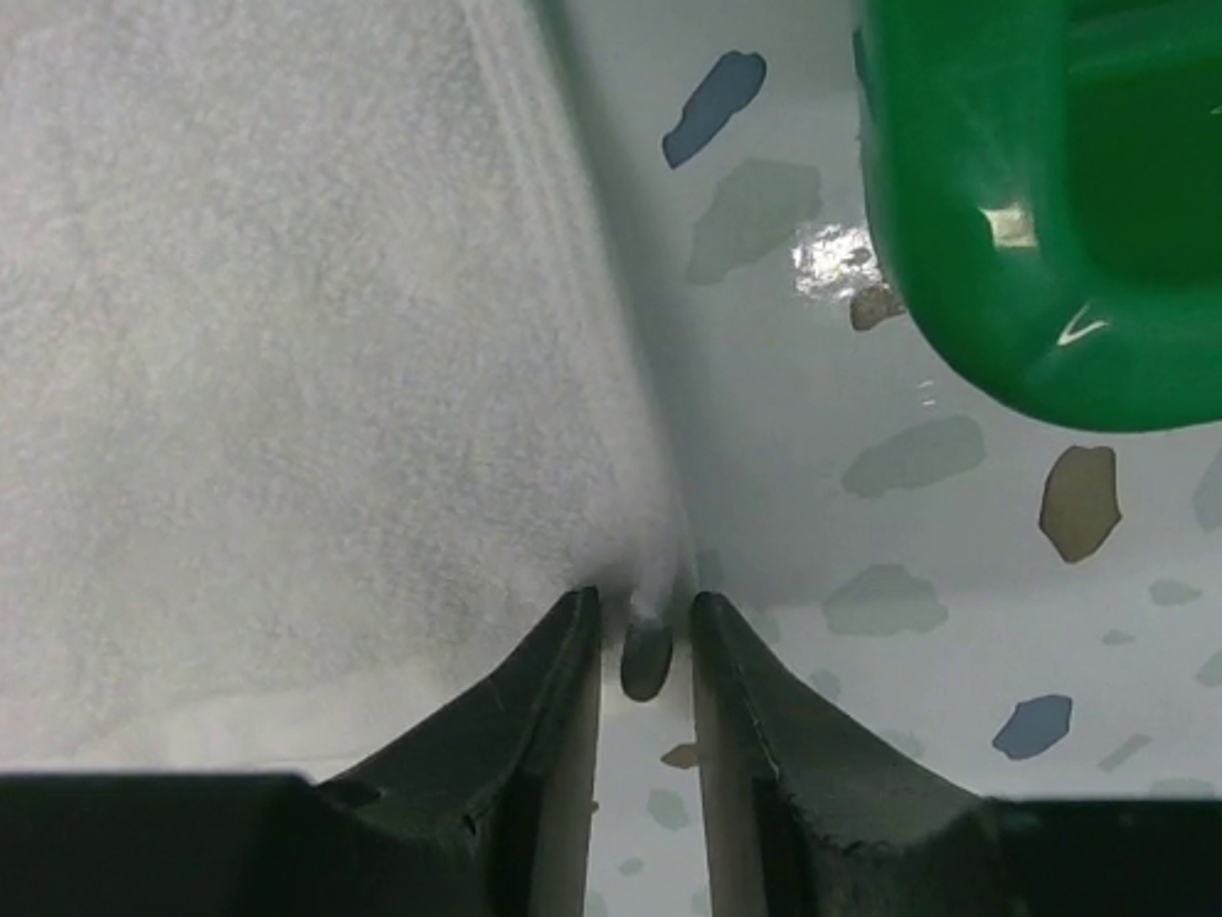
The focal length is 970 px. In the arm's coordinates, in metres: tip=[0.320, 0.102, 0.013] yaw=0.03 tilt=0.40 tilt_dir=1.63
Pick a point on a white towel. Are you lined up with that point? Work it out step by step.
White towel: pixel (247, 400)
Spot straight below the gripper: (644, 603)
Error right in the image ≈ -0.056 m
Error up in the image ≈ 0.035 m
Image right, in the arm's axes = (cos(yaw), sin(yaw)) = (cos(0.03), sin(0.03)) = (1.000, 0.030)
Image up, in the arm's axes = (-sin(yaw), cos(yaw)) = (-0.030, 1.000)
Move = error right · image right + error up · image up = -0.056 · (1.000, 0.030) + 0.035 · (-0.030, 1.000) = (-0.057, 0.033) m
Goal = tip + move = (0.320, 0.102) + (-0.057, 0.033) = (0.263, 0.135) m
Distance to move = √((-0.057)² + 0.033²) = 0.066 m
Lined up (within 0.02 m)? 0.066 ≥ 0.02, so no
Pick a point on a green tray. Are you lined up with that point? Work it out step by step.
Green tray: pixel (1144, 102)
Spot straight below the gripper: (644, 603)
Error right in the image ≈ 0.057 m
Error up in the image ≈ 0.074 m
Image right, in the arm's axes = (cos(yaw), sin(yaw)) = (cos(0.03), sin(0.03)) = (1.000, 0.030)
Image up, in the arm's axes = (-sin(yaw), cos(yaw)) = (-0.030, 1.000)
Move = error right · image right + error up · image up = 0.057 · (1.000, 0.030) + 0.074 · (-0.030, 1.000) = (0.055, 0.076) m
Goal = tip + move = (0.320, 0.102) + (0.055, 0.076) = (0.375, 0.178) m
Distance to move = √(0.055² + 0.076²) = 0.094 m
Lined up (within 0.02 m)? 0.094 ≥ 0.02, so no
